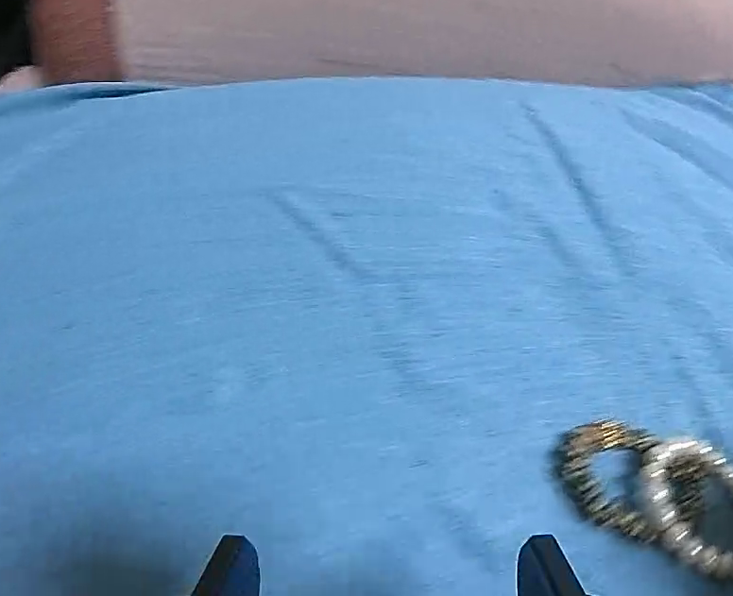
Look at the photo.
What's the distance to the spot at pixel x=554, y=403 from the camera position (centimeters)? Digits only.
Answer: 23.7
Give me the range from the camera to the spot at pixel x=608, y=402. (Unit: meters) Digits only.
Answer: 0.238
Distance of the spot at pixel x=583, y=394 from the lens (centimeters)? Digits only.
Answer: 24.1
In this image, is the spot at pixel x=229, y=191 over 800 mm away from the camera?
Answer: Nope
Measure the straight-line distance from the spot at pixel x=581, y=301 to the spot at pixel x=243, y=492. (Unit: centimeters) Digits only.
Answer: 18.8
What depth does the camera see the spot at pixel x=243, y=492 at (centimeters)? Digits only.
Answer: 20.2
